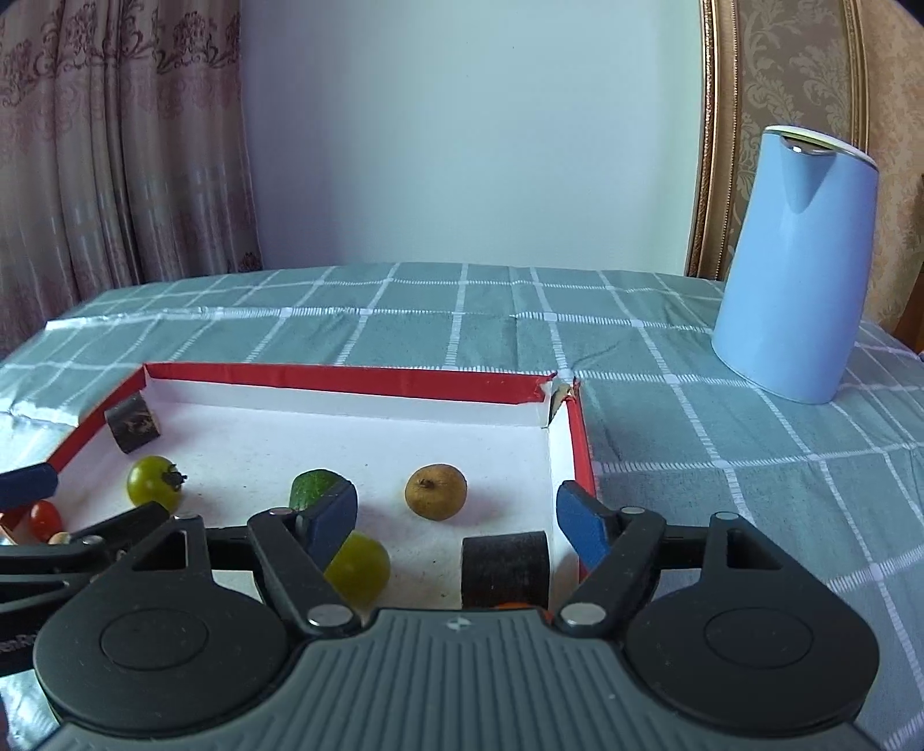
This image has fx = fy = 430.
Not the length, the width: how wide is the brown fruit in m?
0.029
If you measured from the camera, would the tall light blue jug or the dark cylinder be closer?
dark cylinder
